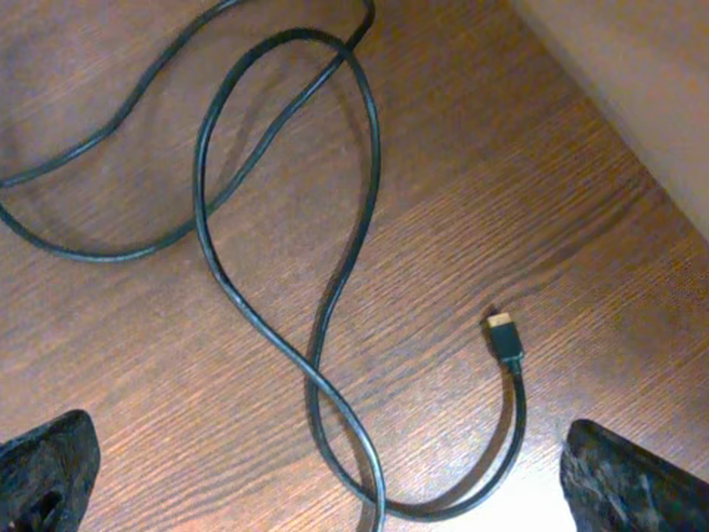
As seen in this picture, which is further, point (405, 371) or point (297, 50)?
point (297, 50)

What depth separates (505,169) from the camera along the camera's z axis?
1.011ft

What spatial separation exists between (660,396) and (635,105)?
17.7cm

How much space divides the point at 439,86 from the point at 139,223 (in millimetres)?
211

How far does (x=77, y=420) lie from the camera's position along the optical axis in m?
0.086

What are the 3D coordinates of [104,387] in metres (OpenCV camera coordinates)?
(-0.145, 0.071, 0.271)

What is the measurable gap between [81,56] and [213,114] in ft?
0.355

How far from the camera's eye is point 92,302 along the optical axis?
0.280 meters

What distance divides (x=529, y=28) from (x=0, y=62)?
355 mm

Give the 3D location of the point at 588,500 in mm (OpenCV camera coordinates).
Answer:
(42, 42, 87)

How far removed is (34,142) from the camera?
29.6 centimetres

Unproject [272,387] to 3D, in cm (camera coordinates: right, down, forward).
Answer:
(-4.8, 7.1, 27.6)

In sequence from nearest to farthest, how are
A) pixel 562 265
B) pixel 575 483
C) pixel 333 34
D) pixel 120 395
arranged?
1. pixel 575 483
2. pixel 120 395
3. pixel 562 265
4. pixel 333 34

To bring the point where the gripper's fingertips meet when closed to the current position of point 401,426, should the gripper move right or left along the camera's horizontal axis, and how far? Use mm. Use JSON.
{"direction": "right", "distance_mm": 31}

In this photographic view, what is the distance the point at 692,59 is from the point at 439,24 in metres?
0.149

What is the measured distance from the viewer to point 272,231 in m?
0.293

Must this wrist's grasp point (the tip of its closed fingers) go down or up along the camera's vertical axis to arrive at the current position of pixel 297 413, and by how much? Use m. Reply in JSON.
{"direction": "down", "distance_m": 0.050}

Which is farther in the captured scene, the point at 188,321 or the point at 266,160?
the point at 266,160

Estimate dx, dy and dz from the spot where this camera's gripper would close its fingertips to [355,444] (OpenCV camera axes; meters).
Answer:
(0.005, 0.067, 0.178)

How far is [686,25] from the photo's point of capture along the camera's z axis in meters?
0.251

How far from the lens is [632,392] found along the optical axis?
286 millimetres

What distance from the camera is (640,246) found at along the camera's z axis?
30.3 centimetres

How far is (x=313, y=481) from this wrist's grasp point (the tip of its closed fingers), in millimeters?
194

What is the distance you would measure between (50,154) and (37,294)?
90mm

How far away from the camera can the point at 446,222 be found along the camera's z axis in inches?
11.80

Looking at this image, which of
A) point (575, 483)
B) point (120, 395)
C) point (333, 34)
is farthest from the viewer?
point (333, 34)

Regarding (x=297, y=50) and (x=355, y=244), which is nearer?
(x=355, y=244)
